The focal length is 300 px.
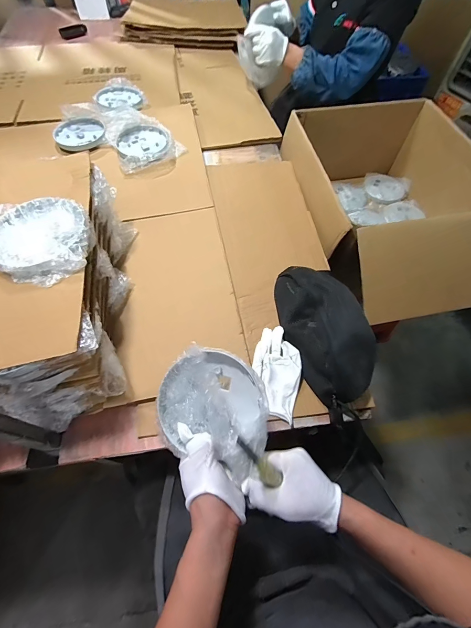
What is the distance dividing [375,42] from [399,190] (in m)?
0.407

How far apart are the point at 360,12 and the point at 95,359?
1.085 m

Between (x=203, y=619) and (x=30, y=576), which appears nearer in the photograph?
(x=203, y=619)

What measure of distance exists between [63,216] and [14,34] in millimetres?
1281

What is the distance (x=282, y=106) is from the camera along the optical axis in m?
1.112

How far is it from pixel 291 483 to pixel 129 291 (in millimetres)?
438

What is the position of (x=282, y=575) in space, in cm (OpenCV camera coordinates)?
(6.6, 36.5, 41.8)

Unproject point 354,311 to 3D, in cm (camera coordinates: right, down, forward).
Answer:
(20.5, -0.4, 51.5)

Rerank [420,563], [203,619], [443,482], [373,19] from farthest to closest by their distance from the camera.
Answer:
[443,482]
[373,19]
[420,563]
[203,619]

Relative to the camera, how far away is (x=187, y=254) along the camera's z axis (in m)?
0.662

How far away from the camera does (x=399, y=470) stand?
101.6 centimetres

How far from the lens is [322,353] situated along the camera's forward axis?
493mm

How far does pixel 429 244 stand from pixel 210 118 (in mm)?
711

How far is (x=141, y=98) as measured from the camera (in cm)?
91.3

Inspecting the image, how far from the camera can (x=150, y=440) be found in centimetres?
47.9

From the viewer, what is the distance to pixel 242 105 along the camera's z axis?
0.946m

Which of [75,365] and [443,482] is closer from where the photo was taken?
[75,365]

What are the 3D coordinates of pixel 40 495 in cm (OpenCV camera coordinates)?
(-61.4, 56.9, 94.0)

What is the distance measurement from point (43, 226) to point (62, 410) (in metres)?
0.272

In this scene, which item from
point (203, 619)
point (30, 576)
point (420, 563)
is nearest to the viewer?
point (203, 619)

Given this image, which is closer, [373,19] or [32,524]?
[373,19]

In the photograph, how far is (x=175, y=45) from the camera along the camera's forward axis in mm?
1123

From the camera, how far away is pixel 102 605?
85.8 cm
